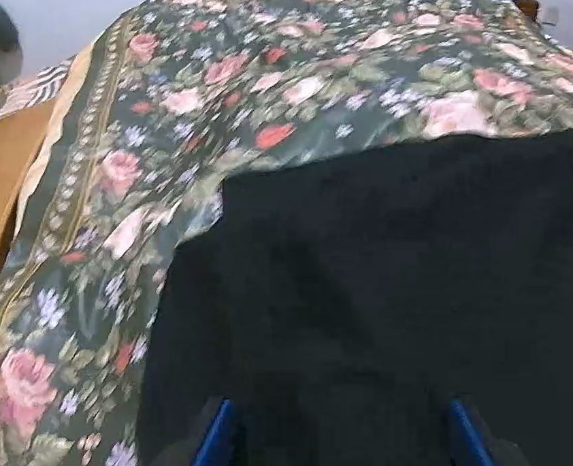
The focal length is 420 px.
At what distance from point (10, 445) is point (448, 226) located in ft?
0.91

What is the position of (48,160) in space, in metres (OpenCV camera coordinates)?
(-0.269, -0.091, 0.415)

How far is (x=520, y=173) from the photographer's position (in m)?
0.18

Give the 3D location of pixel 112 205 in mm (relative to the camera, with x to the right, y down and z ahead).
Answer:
(-177, -32, 401)

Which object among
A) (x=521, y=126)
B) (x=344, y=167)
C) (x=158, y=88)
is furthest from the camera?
(x=158, y=88)

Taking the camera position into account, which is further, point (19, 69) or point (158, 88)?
point (19, 69)

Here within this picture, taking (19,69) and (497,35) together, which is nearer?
(497,35)

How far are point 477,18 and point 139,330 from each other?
0.68 meters

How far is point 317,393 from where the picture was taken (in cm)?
11.7

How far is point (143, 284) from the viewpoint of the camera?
0.24 metres

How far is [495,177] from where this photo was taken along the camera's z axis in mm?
175

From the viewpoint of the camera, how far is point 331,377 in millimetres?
120

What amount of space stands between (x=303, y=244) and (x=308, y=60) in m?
0.40

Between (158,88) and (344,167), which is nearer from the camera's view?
(344,167)

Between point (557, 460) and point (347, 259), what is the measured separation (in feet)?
0.33

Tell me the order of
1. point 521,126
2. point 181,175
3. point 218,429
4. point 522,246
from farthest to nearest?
point 181,175, point 521,126, point 522,246, point 218,429

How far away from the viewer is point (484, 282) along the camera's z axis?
13.9cm

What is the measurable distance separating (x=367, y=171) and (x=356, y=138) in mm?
83

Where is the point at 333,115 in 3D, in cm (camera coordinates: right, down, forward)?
(3.2, -8.4, 29.1)

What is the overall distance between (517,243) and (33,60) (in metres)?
1.72

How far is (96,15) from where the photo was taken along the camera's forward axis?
4.109ft

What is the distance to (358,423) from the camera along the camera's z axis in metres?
0.11

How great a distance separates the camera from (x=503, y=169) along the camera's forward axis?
179mm
